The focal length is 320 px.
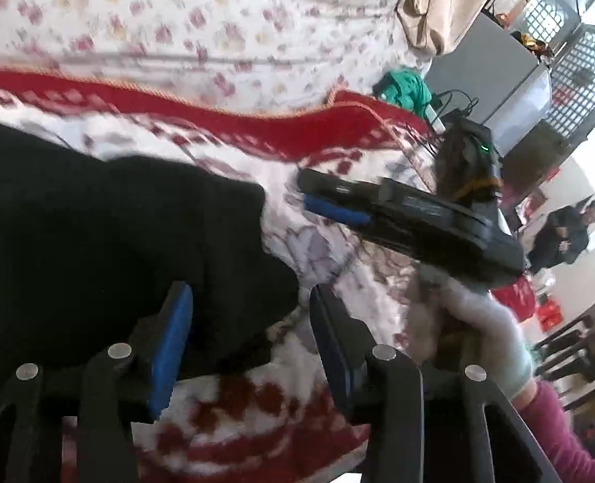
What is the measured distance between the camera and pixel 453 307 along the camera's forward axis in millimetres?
197

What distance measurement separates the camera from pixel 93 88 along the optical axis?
0.309 meters

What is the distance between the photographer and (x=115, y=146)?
25.5 cm

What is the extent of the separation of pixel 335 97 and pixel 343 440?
0.559 meters

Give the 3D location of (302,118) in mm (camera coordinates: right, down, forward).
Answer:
(14, -223, 552)

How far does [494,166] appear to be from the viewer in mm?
213

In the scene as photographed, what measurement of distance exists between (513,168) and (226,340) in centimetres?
212.4

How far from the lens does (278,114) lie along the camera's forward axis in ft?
1.790

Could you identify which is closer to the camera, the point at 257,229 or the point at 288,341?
the point at 257,229

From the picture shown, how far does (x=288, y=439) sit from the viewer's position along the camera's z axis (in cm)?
20.5

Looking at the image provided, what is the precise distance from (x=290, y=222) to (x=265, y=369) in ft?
0.583

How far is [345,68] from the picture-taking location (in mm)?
579

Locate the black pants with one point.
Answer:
(56, 261)

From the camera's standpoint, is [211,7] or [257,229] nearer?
[257,229]

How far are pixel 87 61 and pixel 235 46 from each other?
0.230 m

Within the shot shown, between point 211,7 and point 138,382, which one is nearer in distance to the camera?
point 138,382

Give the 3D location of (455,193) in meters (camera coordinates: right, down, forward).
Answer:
(0.114, -0.032, 0.209)

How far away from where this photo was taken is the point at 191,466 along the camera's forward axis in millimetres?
155
